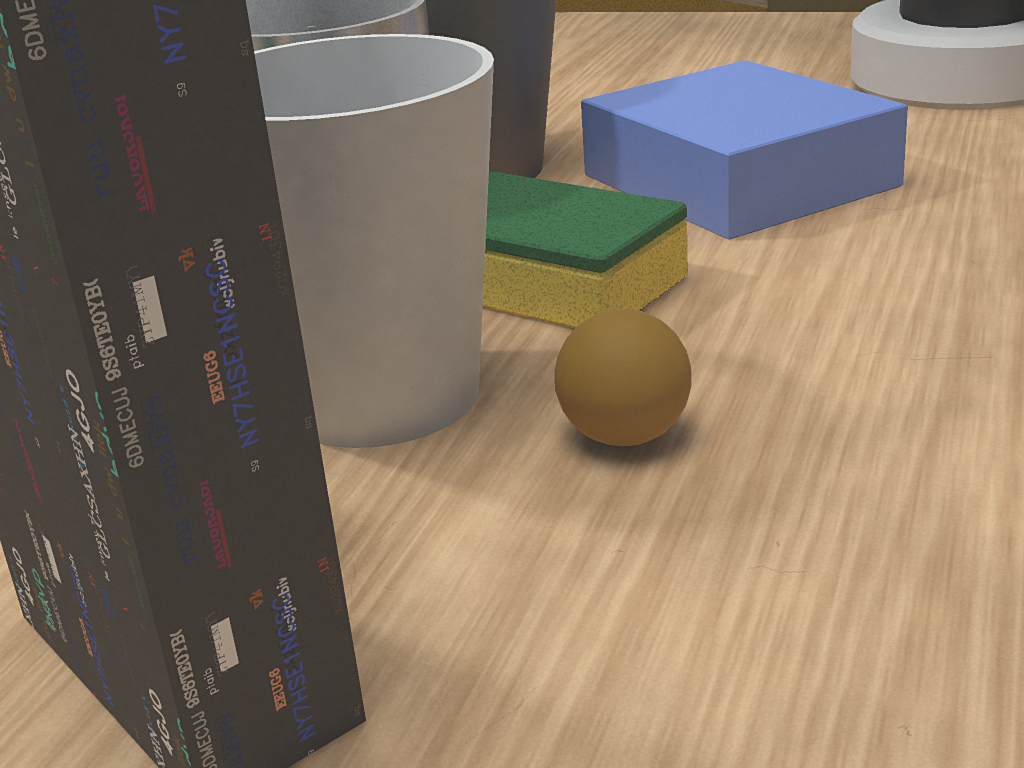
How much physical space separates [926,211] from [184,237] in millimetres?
384

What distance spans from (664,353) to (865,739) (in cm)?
12.9

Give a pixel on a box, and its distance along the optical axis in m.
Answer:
[745,145], 0.518 m

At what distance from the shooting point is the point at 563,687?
0.301 meters

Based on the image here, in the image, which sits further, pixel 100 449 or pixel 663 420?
pixel 663 420

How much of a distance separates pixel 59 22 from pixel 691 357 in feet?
0.896

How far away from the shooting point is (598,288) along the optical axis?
450 mm

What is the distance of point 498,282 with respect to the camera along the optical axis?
476 millimetres

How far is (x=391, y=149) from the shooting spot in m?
0.352

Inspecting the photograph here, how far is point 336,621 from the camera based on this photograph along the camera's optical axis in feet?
0.917

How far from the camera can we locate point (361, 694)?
291 millimetres

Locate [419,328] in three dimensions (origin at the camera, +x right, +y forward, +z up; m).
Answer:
(-0.027, 0.386, 0.016)

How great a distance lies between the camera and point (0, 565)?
1.189ft

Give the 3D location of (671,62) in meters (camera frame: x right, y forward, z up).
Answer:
(0.093, 0.776, 0.187)

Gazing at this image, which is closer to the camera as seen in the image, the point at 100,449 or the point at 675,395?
the point at 100,449

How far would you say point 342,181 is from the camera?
35.3cm

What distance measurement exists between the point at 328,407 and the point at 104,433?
166 mm

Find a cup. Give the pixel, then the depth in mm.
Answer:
[384,224], 363 mm

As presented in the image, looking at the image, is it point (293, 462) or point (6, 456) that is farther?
point (6, 456)
